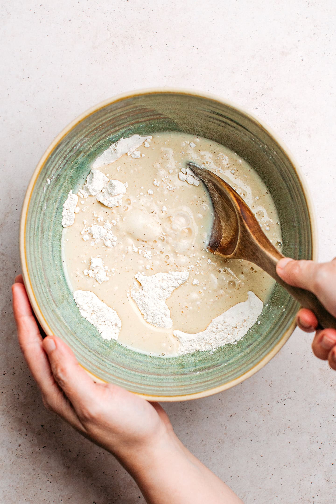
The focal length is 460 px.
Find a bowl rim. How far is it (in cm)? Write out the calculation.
Location: (168, 92)
Edge pixels: (97, 105), (248, 377)
Apparent span = sqrt((248 - 97)**2 + (377 - 105)**2) = 311 px
True span ~ 24.4 cm
Distance = focal length * true span / apparent span = 460 * 24.4 / 311 = 36.1 cm
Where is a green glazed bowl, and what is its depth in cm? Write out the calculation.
Location: (73, 177)
Edge pixels: (156, 91), (161, 398)
Apparent span = sqrt((161 - 156)**2 + (398 - 91)**2) = 307 px
True span ~ 26.1 cm
Distance = focal length * true span / apparent span = 460 * 26.1 / 307 = 39.1 cm
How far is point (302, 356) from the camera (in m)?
0.443
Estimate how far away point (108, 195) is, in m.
0.412
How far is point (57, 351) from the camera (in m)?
0.357
